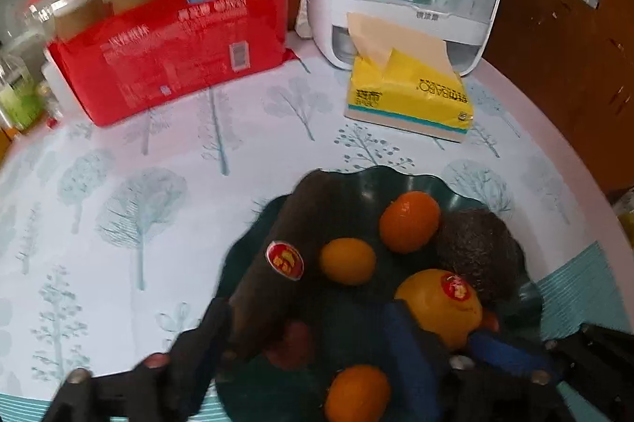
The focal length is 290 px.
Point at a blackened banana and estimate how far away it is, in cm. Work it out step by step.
Position in the image: (279, 260)
Edge pixels: (259, 251), (310, 280)
Apparent size = sqrt((310 - 259)^2 + (280 - 251)^2) = 59 px
True size ≈ 3.6 cm
Distance = focal length * true size / apparent size = 290 * 3.6 / 59 = 17.7 cm
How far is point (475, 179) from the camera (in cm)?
25.6
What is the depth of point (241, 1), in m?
0.23
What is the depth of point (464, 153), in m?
0.27
